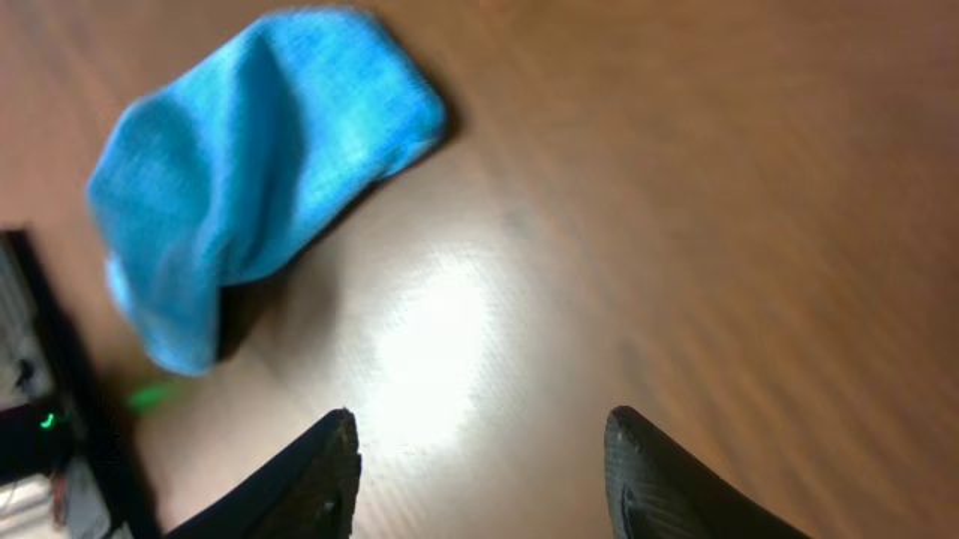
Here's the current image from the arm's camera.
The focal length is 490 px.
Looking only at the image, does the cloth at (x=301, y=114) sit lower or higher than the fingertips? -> higher
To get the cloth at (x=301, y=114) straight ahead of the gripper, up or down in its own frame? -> up
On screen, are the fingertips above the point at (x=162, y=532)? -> yes
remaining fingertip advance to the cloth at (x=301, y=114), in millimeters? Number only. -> 220
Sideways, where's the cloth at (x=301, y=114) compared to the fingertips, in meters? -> left: 0.102
